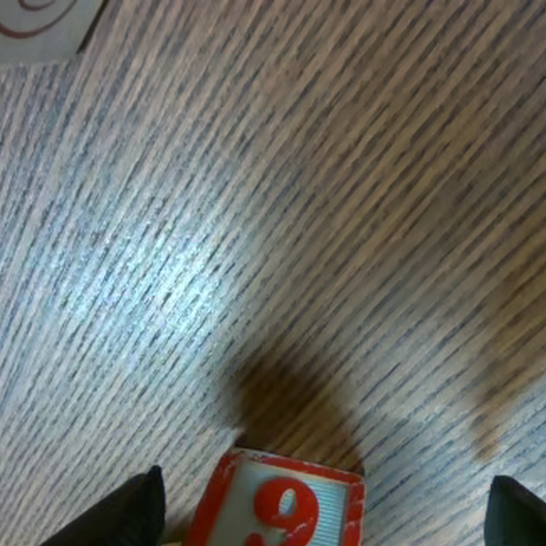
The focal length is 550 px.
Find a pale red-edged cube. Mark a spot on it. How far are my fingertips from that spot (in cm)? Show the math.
Where the fingertips would meet: at (322, 501), depth ≈ 9.5 cm
Pale red-edged cube: at (271, 545), depth ≈ 9.1 cm
Forward = object depth − fingertip depth = 9.1 − 9.5 = -0.4 cm
Right of the fingertips ≈ -0.9 cm
Down from the fingertips ≈ 0.6 cm
Total distance = √(forward² + right² + down²) = √((-0.4)² + (-0.9)² + 0.6²) = 1.2 cm
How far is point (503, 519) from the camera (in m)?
0.085
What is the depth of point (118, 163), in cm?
8.9
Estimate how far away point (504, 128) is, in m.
0.076
